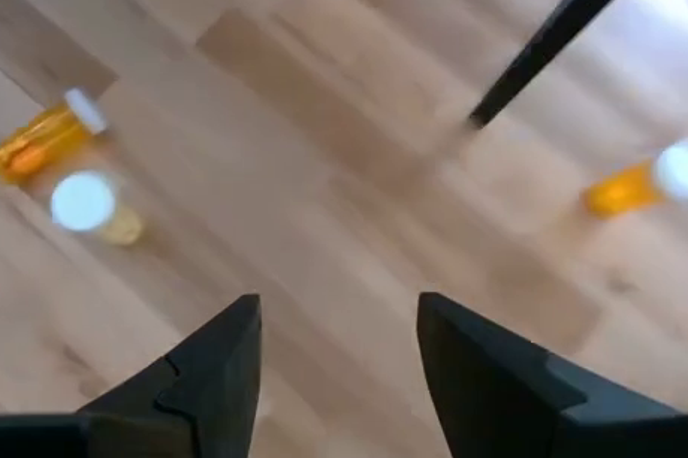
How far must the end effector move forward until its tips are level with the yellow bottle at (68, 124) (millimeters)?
Looks like 178 millimeters.

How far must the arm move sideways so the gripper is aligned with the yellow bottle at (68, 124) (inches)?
About 5.6 inches left.

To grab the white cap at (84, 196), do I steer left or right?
Left!

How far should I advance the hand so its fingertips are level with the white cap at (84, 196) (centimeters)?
Approximately 11.1 centimeters.

